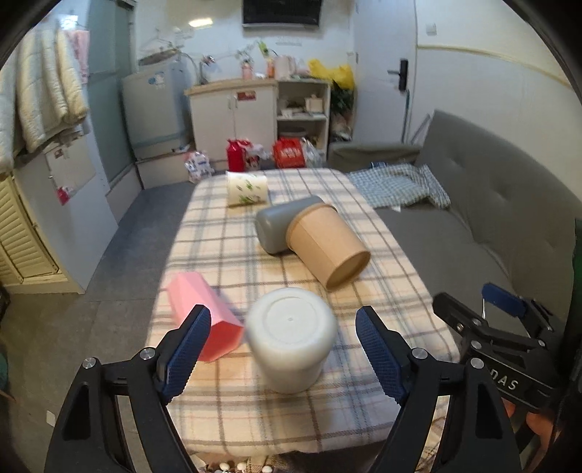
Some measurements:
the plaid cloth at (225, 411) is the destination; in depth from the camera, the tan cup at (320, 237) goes closer
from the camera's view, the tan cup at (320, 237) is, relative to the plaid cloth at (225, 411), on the right.
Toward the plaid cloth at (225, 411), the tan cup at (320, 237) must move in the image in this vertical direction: down.
